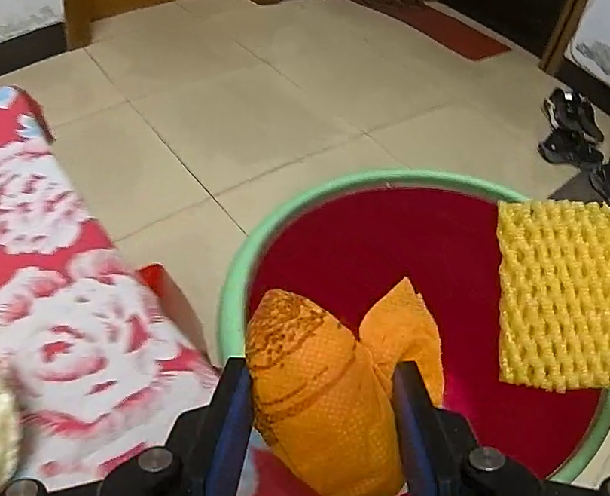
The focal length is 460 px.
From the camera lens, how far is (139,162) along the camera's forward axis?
1092 millimetres

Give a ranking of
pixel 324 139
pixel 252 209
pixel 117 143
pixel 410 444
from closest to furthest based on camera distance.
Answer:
pixel 410 444 < pixel 252 209 < pixel 117 143 < pixel 324 139

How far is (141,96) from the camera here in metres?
1.285

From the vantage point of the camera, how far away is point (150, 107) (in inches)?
49.33

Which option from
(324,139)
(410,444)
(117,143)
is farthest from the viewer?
(324,139)

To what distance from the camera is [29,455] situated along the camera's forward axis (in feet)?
0.477

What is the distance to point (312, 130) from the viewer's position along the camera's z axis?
126.3 centimetres

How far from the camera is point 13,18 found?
1207 mm

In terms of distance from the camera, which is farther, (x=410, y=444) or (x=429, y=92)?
(x=429, y=92)

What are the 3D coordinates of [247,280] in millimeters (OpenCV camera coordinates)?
(-32, 17, 253)

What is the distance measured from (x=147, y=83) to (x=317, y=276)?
48.10 inches

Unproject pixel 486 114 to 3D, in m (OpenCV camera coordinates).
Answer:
(0.638, -0.476, 1.503)

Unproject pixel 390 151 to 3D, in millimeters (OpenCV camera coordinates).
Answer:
(236, -269, 1255)

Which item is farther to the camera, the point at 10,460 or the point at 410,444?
the point at 10,460

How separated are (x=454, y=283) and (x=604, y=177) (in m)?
1.249

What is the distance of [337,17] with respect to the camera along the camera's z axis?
1883 mm

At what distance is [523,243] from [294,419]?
117mm

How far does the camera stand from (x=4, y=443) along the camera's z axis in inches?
5.19

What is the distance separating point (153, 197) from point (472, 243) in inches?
32.91

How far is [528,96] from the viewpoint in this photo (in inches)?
66.52

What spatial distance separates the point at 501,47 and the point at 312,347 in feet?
7.864

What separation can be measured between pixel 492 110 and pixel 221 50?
3.256ft

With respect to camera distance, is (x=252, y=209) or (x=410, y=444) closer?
(x=410, y=444)
